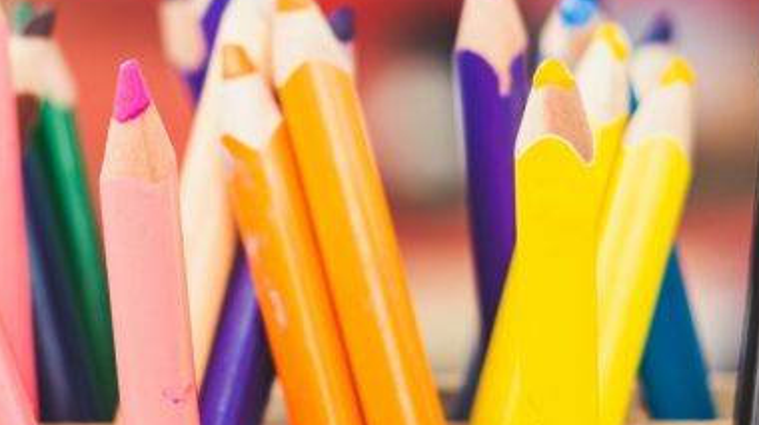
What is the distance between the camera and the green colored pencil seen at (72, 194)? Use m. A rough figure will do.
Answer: 0.38 meters from the camera.
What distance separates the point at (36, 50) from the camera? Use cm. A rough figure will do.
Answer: Approximately 38 centimeters.
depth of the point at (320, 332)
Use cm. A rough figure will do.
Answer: Approximately 34 centimeters.
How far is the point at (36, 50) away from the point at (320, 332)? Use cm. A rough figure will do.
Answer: My estimate is 7 centimeters.
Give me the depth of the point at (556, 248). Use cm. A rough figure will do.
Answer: I'd estimate 32 centimeters.
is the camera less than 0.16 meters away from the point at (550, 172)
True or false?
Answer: False.
